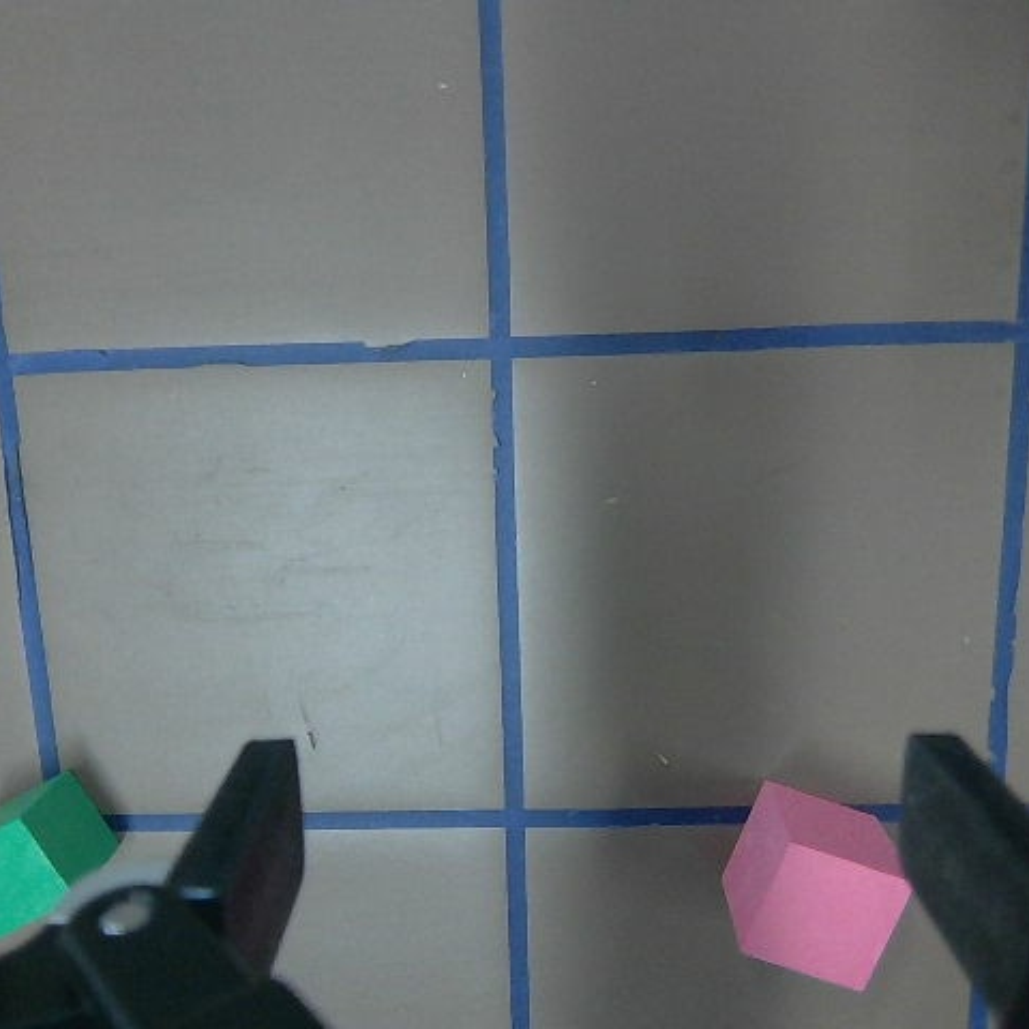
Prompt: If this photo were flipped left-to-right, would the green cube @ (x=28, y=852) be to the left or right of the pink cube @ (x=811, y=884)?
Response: Right

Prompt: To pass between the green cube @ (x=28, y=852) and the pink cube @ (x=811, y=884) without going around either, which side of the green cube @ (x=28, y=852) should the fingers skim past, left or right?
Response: Right

